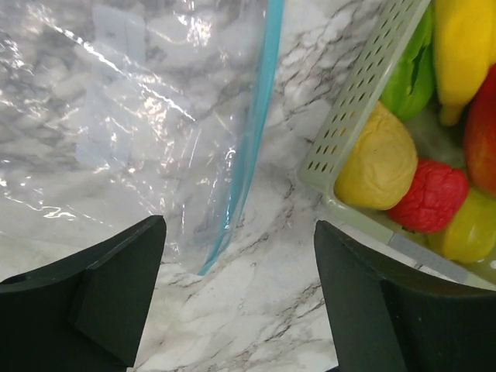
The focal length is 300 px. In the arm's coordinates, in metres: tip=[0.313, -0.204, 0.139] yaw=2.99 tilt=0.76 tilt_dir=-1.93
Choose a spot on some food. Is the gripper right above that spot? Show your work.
Food: at (376, 159)
Where the gripper would land: (216, 192)
Error right in the picture ~ 0.108 m
Error up in the picture ~ 0.031 m
Picture right, in the arm's axes = (cos(yaw), sin(yaw)) = (cos(2.99), sin(2.99)) = (-0.989, 0.151)
Picture up, in the arm's axes = (-sin(yaw), cos(yaw)) = (-0.151, -0.989)
Move = error right * picture right + error up * picture up = 0.108 * (-0.989, 0.151) + 0.031 * (-0.151, -0.989) = (-0.111, -0.014) m
Goal = tip + move = (0.313, -0.204) + (-0.111, -0.014) = (0.202, -0.218) m
Distance to move = sqrt((-0.111)**2 + (-0.014)**2) = 0.112 m
Lined up (within 0.02 m)? 0.112 >= 0.02, so no
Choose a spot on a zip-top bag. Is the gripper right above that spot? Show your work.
Zip-top bag: at (116, 116)
Where the gripper would land: (216, 192)
Error right in the picture ~ -0.081 m
Error up in the picture ~ 0.066 m
Picture right, in the arm's axes = (cos(yaw), sin(yaw)) = (cos(2.99), sin(2.99)) = (-0.989, 0.151)
Picture up, in the arm's axes = (-sin(yaw), cos(yaw)) = (-0.151, -0.989)
Move = error right * picture right + error up * picture up = -0.081 * (-0.989, 0.151) + 0.066 * (-0.151, -0.989) = (0.070, -0.078) m
Goal = tip + move = (0.313, -0.204) + (0.070, -0.078) = (0.383, -0.282) m
Distance to move = sqrt(0.070**2 + (-0.078)**2) = 0.105 m
Lined up (within 0.02 m)? 0.105 >= 0.02, so no
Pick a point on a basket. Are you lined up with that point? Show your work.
Basket: at (349, 101)
Where the gripper would land: (216, 192)
Error right in the picture ~ 0.104 m
Error up in the picture ~ 0.077 m
Picture right, in the arm's axes = (cos(yaw), sin(yaw)) = (cos(2.99), sin(2.99)) = (-0.989, 0.151)
Picture up, in the arm's axes = (-sin(yaw), cos(yaw)) = (-0.151, -0.989)
Move = error right * picture right + error up * picture up = 0.104 * (-0.989, 0.151) + 0.077 * (-0.151, -0.989) = (-0.114, -0.060) m
Goal = tip + move = (0.313, -0.204) + (-0.114, -0.060) = (0.199, -0.264) m
Distance to move = sqrt((-0.114)**2 + (-0.060)**2) = 0.129 m
Lined up (within 0.02 m)? 0.129 >= 0.02, so no
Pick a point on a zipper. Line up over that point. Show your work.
Zipper: at (260, 101)
Where the gripper would land: (216, 192)
Error right in the picture ~ 0.038 m
Error up in the picture ~ 0.080 m
Picture right, in the arm's axes = (cos(yaw), sin(yaw)) = (cos(2.99), sin(2.99)) = (-0.989, 0.151)
Picture up, in the arm's axes = (-sin(yaw), cos(yaw)) = (-0.151, -0.989)
Move = error right * picture right + error up * picture up = 0.038 * (-0.989, 0.151) + 0.080 * (-0.151, -0.989) = (-0.050, -0.073) m
Goal = tip + move = (0.313, -0.204) + (-0.050, -0.073) = (0.263, -0.277) m
Distance to move = sqrt((-0.050)**2 + (-0.073)**2) = 0.088 m
Lined up to begin with (within 0.02 m)? 0.088 >= 0.02, so no
